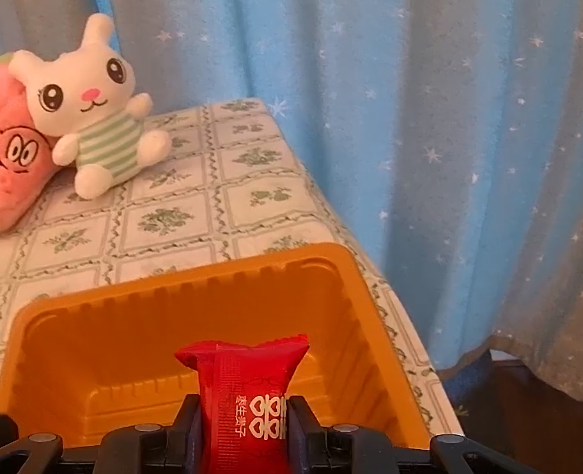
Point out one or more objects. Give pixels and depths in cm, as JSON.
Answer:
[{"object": "orange plastic tray", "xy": [182, 299], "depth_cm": 28.2}, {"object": "red candy packet", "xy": [249, 420], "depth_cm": 12.3}, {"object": "dark floor", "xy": [566, 458], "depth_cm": 92.4}]

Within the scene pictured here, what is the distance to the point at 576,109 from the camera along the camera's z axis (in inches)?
28.08

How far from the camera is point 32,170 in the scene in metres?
0.48

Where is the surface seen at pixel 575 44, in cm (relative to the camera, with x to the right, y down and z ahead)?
(46.9, -32.6, 64.2)

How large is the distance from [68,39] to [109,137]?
0.24 meters

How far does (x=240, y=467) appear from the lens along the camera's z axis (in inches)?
4.67

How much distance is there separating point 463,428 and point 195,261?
91.4cm

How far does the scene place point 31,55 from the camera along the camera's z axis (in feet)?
1.45

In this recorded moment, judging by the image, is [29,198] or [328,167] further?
[328,167]

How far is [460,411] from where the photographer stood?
41.93 inches

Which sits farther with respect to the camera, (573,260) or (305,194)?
(573,260)

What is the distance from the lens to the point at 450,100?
0.69m

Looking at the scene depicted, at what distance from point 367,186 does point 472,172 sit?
186 millimetres

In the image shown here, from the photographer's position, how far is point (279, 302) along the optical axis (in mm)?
294

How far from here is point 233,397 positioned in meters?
0.13

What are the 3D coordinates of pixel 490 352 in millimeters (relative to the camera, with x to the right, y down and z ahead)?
(536, 290, 1174)

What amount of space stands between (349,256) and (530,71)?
1.947 ft
